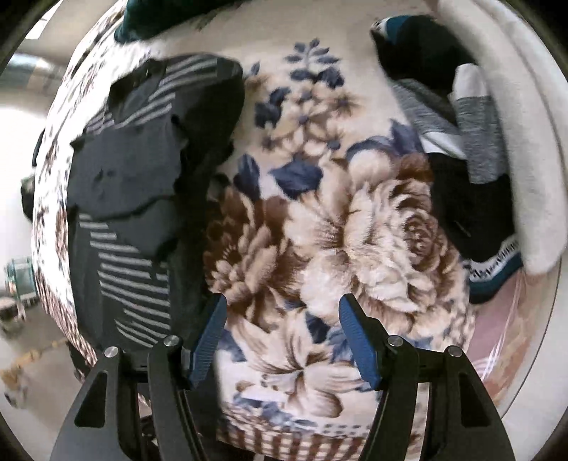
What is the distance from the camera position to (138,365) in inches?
2.36

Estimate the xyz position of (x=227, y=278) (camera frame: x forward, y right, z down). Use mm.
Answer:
(254, -66, 47)

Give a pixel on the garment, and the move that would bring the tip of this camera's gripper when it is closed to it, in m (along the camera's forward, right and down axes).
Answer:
[149,170], offset (0.125, -0.189, -0.136)

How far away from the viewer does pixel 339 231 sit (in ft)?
0.714

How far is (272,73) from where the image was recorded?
0.711 ft

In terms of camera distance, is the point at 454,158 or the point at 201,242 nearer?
the point at 454,158

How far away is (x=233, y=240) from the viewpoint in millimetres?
249

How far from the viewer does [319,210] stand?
22.1 cm

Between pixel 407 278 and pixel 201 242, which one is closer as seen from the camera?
pixel 407 278

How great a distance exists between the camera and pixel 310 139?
0.216 metres

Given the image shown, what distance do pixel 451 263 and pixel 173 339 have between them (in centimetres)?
25.5

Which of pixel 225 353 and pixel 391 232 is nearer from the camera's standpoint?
pixel 391 232

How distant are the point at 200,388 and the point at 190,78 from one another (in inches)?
18.67

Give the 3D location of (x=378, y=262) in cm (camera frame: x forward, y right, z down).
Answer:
(21.0, 10.1, 2.4)

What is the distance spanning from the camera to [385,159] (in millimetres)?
198

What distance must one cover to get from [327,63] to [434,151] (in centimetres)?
16.6

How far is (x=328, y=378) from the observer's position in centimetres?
22.8

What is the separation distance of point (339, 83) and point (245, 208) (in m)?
0.189
